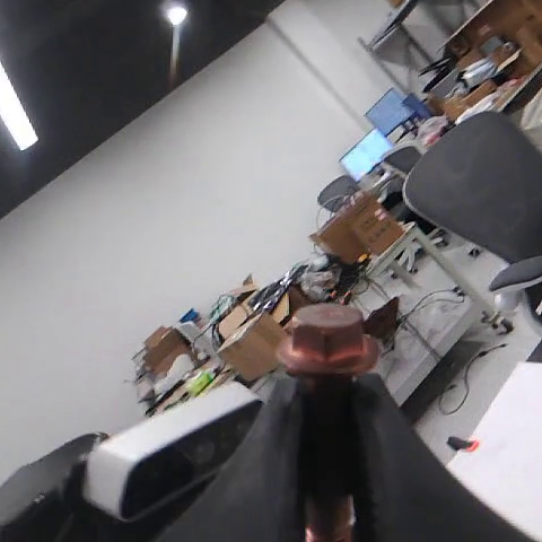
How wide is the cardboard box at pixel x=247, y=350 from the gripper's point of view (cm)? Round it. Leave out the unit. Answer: 22
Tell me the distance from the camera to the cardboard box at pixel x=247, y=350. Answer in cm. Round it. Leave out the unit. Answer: 197
